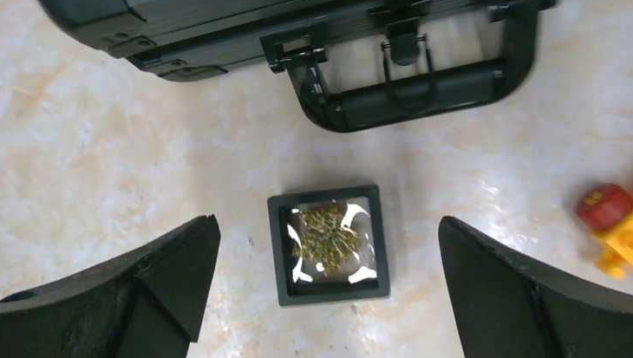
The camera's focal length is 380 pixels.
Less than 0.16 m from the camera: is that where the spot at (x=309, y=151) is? Nope
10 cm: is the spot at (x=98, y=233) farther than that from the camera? Yep
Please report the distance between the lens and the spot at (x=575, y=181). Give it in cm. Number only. 21.8
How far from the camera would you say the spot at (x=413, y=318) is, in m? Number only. 0.242
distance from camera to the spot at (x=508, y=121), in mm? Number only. 226
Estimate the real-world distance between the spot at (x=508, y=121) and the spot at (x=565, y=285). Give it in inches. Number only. 6.7
